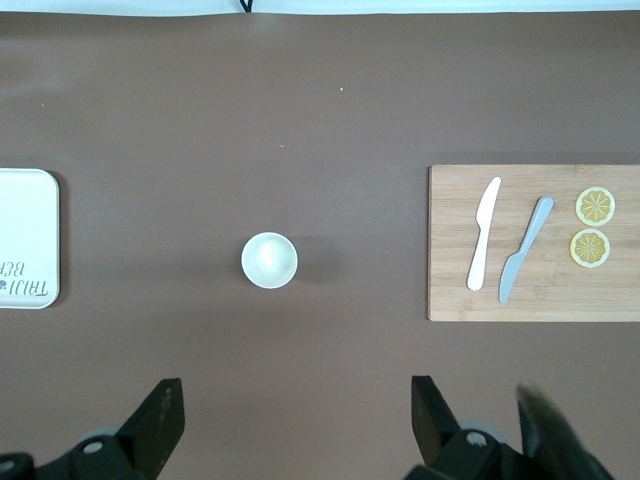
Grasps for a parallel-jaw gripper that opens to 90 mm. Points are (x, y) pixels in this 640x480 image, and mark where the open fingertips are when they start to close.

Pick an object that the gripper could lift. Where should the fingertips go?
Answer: [[262, 229], [274, 290]]

